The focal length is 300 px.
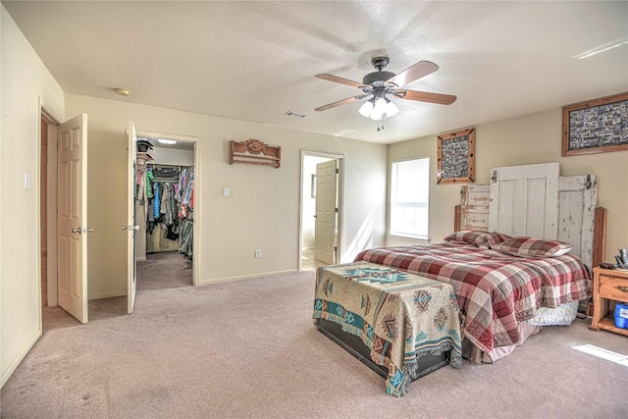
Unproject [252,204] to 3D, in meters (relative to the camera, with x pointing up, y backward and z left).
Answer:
(0.08, -4.63, 0.95)

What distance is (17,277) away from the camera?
7.06 ft

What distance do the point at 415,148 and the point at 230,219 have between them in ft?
11.5

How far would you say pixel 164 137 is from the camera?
13.0 ft

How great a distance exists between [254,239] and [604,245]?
433 cm

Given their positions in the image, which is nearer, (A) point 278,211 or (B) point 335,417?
(B) point 335,417

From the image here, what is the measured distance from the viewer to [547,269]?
9.11 feet

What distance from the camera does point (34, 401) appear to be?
1.75 m

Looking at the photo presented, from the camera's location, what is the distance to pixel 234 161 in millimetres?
4406

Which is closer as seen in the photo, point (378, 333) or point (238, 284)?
point (378, 333)

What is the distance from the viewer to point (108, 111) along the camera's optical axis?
365 centimetres

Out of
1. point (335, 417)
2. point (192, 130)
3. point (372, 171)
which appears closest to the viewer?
point (335, 417)

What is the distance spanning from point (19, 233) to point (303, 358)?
231 centimetres

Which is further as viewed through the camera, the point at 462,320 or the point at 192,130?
the point at 192,130

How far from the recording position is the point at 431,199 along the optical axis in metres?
5.18

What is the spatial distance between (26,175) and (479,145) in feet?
17.1

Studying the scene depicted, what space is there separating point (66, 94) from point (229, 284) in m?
3.02

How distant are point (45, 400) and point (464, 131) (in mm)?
5406

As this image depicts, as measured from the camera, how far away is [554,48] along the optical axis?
2.29 metres

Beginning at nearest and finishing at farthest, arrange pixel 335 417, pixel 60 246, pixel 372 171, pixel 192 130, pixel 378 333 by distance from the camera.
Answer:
1. pixel 335 417
2. pixel 378 333
3. pixel 60 246
4. pixel 192 130
5. pixel 372 171

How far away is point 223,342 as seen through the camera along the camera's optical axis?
8.35ft

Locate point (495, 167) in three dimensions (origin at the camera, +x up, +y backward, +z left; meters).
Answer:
(0.60, -4.26, -2.59)

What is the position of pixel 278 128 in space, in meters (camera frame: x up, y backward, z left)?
(1.31, -4.80, 0.58)
